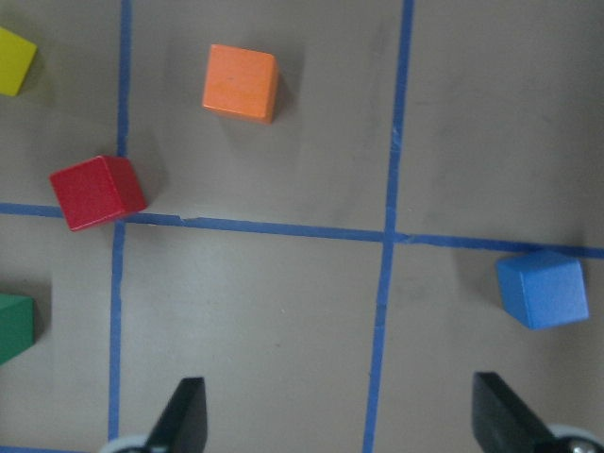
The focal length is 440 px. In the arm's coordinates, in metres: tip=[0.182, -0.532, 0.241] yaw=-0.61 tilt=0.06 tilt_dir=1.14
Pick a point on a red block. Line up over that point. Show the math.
Red block: pixel (97, 191)
Going straight down, the gripper lands at: (321, 276)
Gap right in the picture ≈ -0.177 m
Gap up in the picture ≈ 0.080 m
Picture right, in the arm's axes = (cos(yaw), sin(yaw)) = (cos(-0.61), sin(-0.61)) = (0.820, -0.573)
Picture up, in the arm's axes = (-sin(yaw), cos(yaw)) = (0.573, 0.820)
Move = gap right × picture right + gap up × picture up = -0.177 × (0.820, -0.573) + 0.080 × (0.573, 0.820) = (-0.099, 0.167) m
Goal = tip + move = (0.182, -0.532) + (-0.099, 0.167) = (0.083, -0.365) m
Distance to move = √((-0.099)² + 0.167²) = 0.194 m
Lined up to begin with (within 0.02 m)? 0.194 ≥ 0.02, so no
